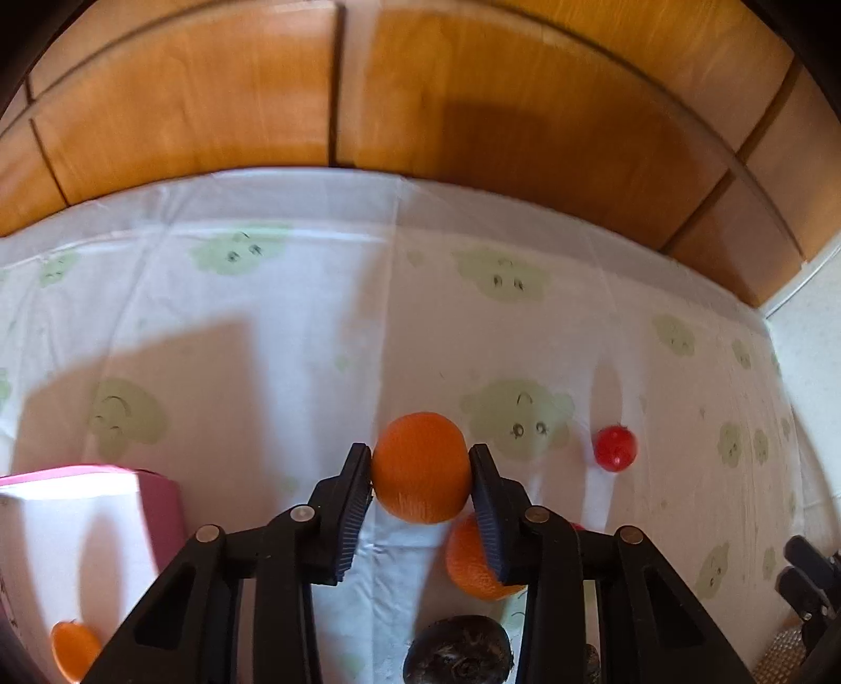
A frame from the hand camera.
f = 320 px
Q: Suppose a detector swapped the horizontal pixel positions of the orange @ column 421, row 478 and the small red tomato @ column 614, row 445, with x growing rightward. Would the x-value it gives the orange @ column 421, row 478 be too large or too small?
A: Too large.
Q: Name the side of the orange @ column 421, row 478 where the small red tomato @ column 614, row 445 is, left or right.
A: Right.
